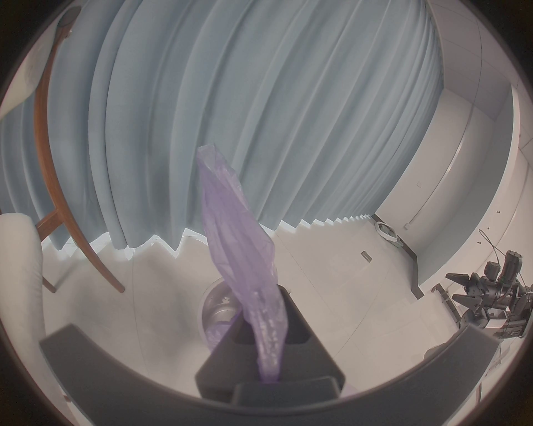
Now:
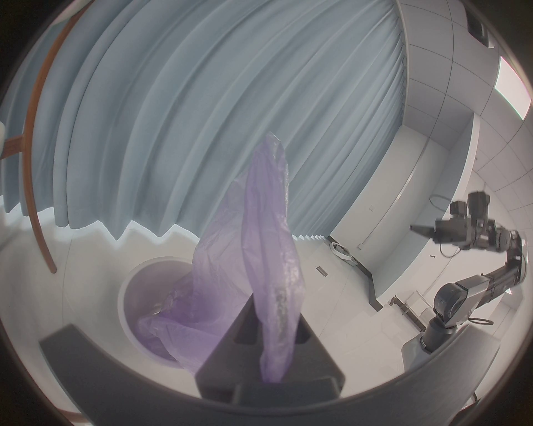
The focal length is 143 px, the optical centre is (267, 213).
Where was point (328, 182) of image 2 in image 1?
[373, 162]
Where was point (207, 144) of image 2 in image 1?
[246, 150]
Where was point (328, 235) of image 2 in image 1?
[373, 213]
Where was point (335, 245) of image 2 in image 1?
[380, 224]
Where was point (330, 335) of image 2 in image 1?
[369, 322]
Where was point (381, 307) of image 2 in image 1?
[422, 295]
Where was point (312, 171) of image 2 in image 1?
[356, 153]
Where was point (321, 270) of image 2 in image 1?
[365, 255]
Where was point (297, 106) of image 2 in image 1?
[335, 89]
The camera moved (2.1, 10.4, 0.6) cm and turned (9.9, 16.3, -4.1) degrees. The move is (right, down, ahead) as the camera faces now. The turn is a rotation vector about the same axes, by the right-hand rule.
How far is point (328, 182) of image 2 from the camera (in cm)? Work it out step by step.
Same point in image 1: (373, 162)
Lens distortion: too large to triangulate
Estimated depth ≈ 120.5 cm
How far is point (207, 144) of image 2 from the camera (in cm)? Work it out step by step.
Same point in image 1: (246, 150)
Lens distortion: too large to triangulate
Estimated depth ≈ 48.6 cm
